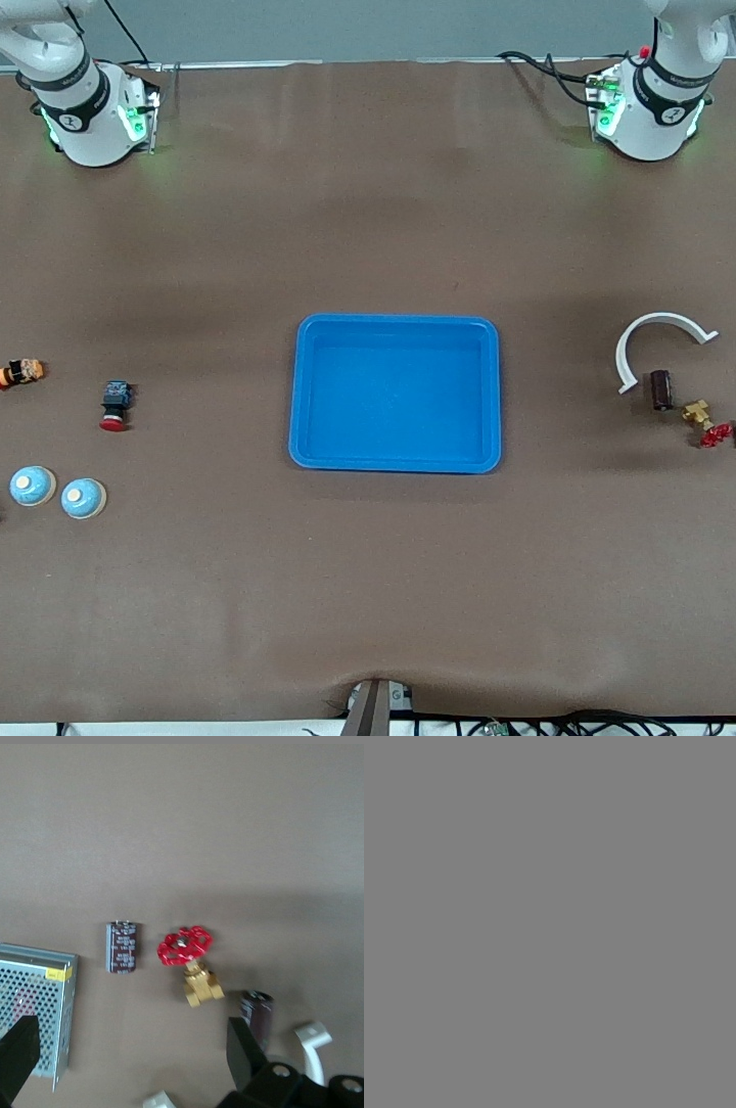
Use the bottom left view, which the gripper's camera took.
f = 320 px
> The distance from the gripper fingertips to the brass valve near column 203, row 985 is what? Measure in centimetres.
approximately 14.7 cm
